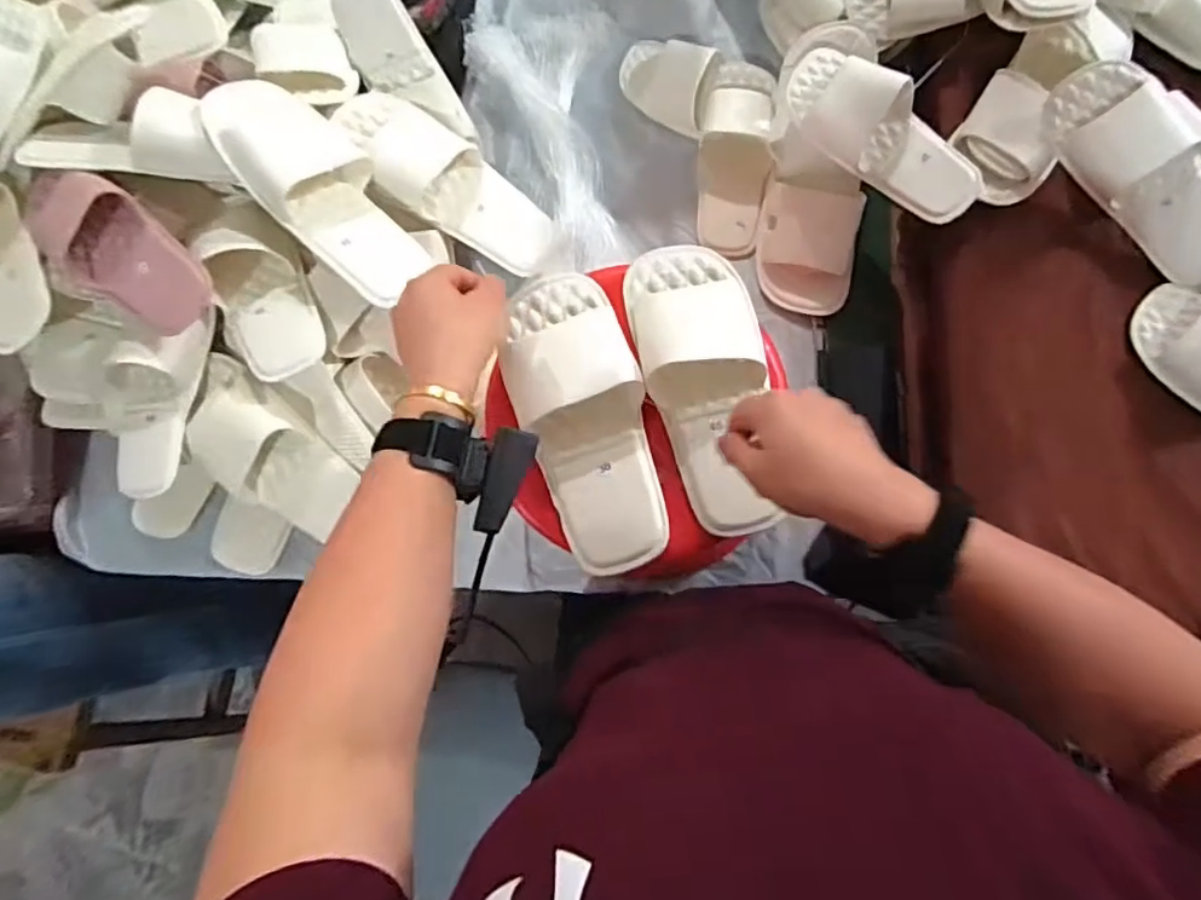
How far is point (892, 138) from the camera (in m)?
0.70
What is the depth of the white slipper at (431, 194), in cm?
77.8
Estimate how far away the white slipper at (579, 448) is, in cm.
52.5
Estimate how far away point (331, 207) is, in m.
0.68
